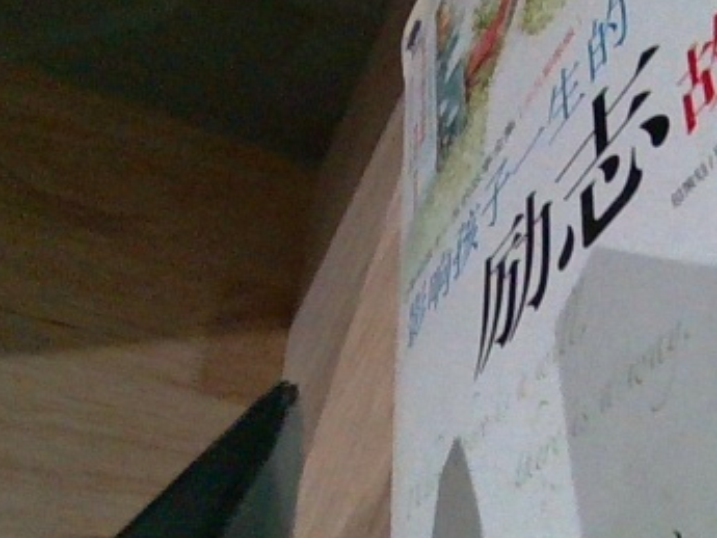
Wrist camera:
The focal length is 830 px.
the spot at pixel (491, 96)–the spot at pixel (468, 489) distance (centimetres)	8
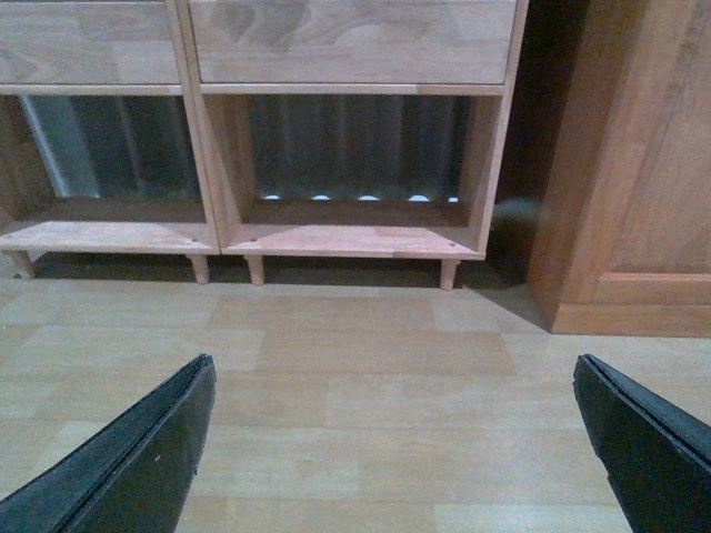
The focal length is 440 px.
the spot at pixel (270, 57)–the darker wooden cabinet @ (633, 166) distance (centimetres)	68
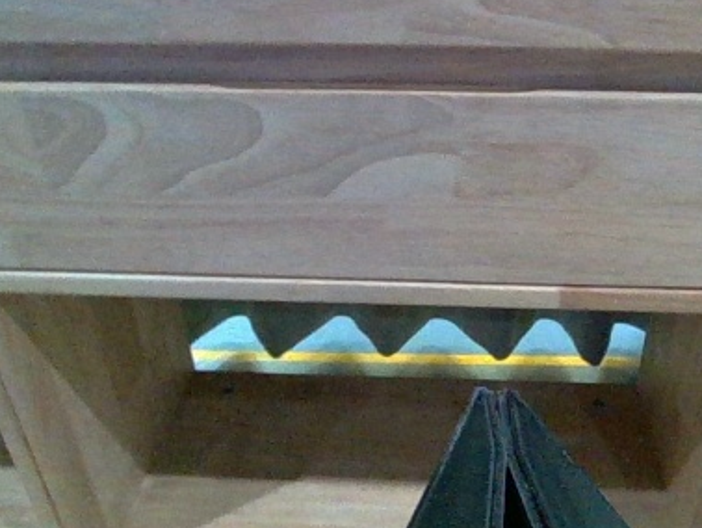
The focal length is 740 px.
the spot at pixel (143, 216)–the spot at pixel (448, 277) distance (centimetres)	20
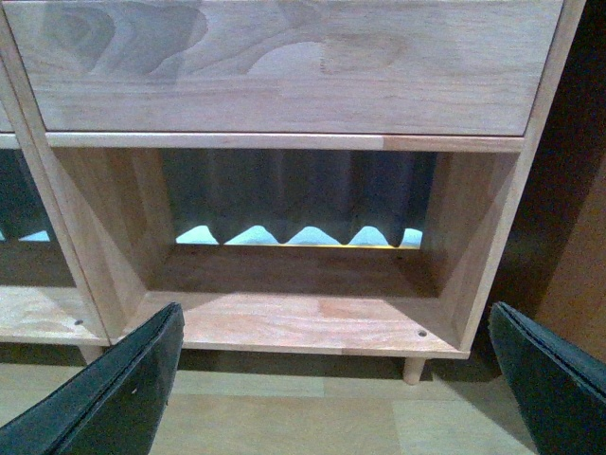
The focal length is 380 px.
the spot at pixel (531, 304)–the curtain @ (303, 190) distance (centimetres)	47
